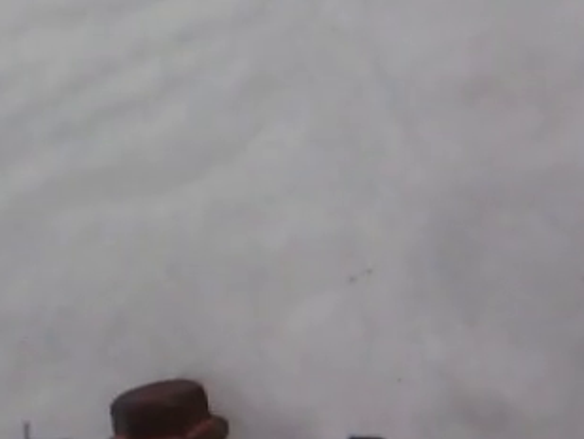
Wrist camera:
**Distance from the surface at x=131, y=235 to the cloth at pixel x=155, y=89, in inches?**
approx 1.0 inches

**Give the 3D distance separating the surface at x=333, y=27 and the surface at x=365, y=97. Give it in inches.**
The distance is about 0.5 inches.

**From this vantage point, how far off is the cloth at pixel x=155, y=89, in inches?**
The depth is 6.0 inches.

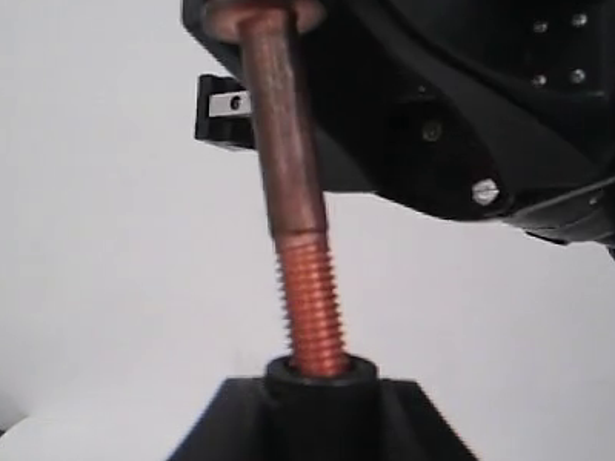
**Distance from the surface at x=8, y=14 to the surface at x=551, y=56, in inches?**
approx 27.4 inches

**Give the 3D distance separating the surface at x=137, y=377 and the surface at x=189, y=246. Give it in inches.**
The distance is about 6.0 inches.

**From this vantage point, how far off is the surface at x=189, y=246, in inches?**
The depth is 28.9 inches.

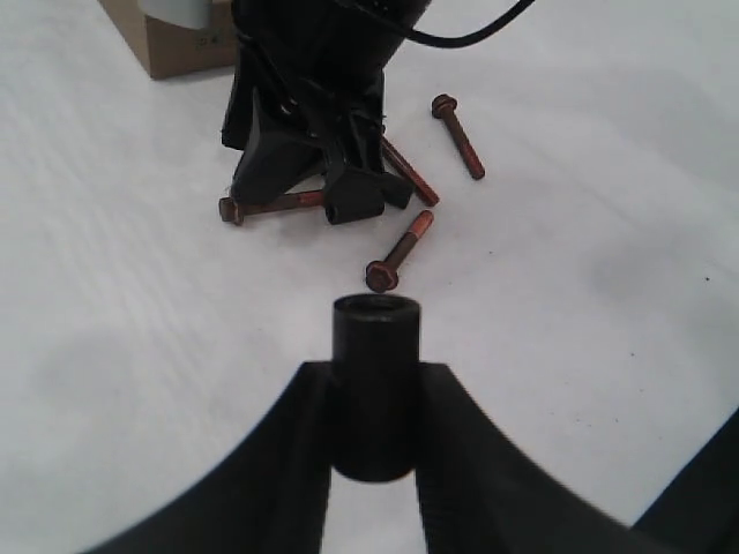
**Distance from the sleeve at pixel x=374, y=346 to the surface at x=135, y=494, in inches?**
approx 7.8 inches

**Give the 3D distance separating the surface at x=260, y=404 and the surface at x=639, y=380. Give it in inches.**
The distance is about 8.9 inches.

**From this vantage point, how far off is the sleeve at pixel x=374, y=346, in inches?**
The depth is 4.1 inches.

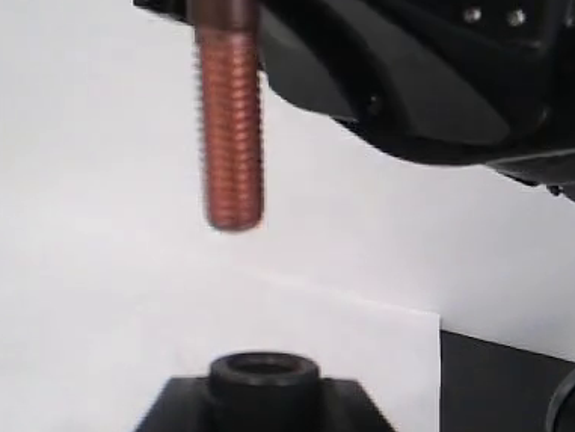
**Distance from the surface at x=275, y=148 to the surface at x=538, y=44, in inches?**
approx 21.6 inches

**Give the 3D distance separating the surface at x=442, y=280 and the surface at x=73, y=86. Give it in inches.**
The distance is about 15.5 inches.

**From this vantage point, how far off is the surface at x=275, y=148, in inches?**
The depth is 27.0 inches.

